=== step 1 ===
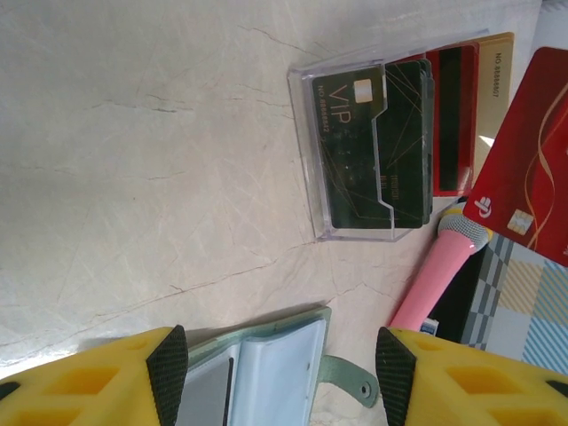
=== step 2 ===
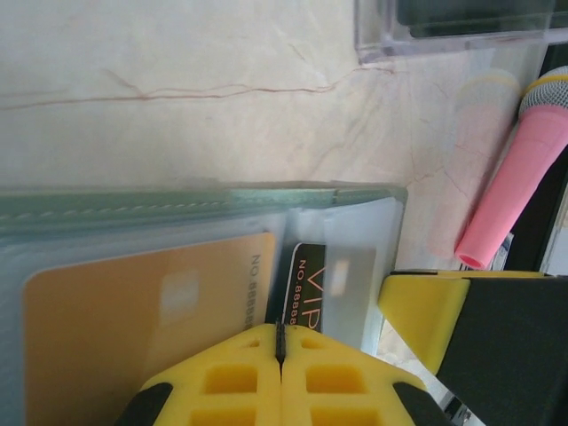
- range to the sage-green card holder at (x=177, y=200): 0.075 m
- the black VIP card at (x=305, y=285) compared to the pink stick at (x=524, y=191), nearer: The black VIP card
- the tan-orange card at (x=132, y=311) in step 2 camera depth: 0.068 m
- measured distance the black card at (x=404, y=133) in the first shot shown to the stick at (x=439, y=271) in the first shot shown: 0.216 m
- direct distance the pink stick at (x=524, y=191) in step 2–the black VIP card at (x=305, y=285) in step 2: 0.219 m
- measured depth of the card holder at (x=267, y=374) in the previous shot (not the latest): 0.199 m
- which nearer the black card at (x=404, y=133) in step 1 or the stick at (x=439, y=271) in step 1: The black card
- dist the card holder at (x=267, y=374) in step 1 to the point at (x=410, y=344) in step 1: 0.142 m
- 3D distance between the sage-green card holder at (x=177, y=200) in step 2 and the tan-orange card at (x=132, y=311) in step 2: 0.024 m
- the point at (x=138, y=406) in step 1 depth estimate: 0.063 m
